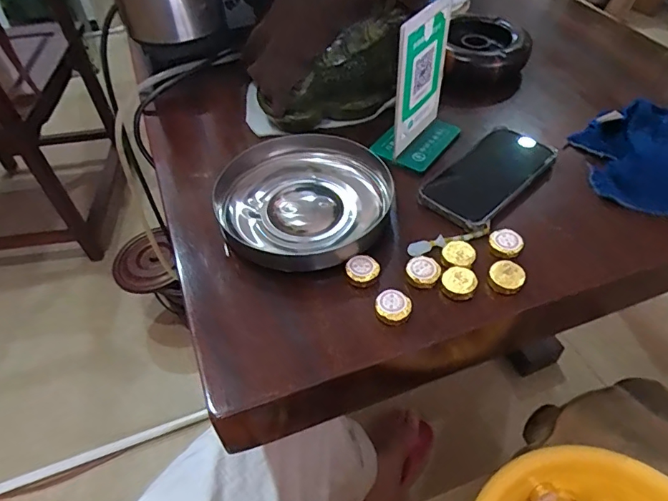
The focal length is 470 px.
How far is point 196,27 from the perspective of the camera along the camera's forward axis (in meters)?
0.725

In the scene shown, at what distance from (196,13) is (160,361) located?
2.835 feet

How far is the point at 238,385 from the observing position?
37.8 cm

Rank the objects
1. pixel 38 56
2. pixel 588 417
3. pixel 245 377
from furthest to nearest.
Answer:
1. pixel 38 56
2. pixel 588 417
3. pixel 245 377

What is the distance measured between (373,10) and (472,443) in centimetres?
97.6

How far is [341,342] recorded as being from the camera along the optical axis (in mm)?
399

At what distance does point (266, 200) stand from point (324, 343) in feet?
0.636

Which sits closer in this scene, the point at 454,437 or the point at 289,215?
the point at 289,215

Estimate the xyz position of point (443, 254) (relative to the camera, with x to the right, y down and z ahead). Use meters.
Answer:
(0.104, 0.004, 0.451)

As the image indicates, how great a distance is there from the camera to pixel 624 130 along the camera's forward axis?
0.555 m

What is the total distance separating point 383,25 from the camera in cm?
55.9

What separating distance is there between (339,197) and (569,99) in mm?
403

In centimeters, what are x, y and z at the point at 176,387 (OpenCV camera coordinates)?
(-37.1, 32.3, 111.7)

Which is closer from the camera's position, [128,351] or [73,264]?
[128,351]

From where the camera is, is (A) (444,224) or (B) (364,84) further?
(B) (364,84)

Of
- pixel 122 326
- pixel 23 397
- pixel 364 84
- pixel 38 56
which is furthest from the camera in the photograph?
pixel 38 56

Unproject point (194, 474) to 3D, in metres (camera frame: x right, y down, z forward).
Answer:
(-0.152, 0.243, 0.515)

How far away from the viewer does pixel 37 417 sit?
1.101m

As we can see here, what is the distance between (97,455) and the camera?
1026 millimetres

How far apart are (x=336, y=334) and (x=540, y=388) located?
934mm

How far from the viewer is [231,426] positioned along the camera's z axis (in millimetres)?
371

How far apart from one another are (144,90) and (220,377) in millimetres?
487

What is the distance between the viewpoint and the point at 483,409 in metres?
1.133
